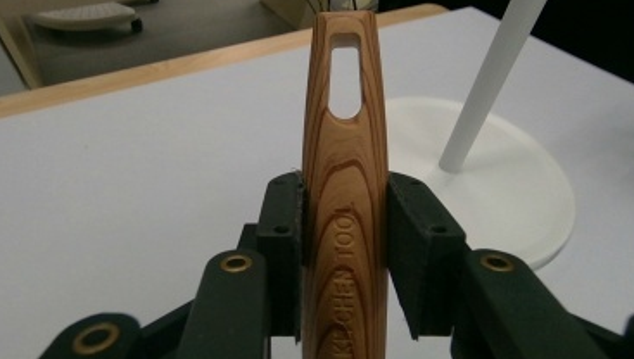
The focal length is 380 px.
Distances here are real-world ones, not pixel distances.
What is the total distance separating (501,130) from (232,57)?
0.33 metres

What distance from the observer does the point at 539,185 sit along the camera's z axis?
33.2 cm

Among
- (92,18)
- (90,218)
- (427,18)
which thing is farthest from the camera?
(92,18)

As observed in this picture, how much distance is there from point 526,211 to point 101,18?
1.93 meters

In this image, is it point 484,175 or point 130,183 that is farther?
point 484,175

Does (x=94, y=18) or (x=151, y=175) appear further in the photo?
(x=94, y=18)

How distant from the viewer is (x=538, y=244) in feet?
0.94

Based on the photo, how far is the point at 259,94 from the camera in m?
0.40

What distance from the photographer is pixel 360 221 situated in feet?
0.31

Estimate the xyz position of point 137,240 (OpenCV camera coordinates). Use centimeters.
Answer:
(-12.8, 4.4, 26.2)

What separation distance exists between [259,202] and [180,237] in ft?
0.22

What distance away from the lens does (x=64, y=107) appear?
1.175ft

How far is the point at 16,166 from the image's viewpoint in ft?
0.98

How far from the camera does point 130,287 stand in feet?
0.78

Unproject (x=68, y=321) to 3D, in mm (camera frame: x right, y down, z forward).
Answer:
(-149, 85, 217)

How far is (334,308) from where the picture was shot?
0.09m

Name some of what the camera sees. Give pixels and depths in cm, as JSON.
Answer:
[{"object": "wooden handle", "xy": [344, 202], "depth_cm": 9.4}]

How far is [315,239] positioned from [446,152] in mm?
261
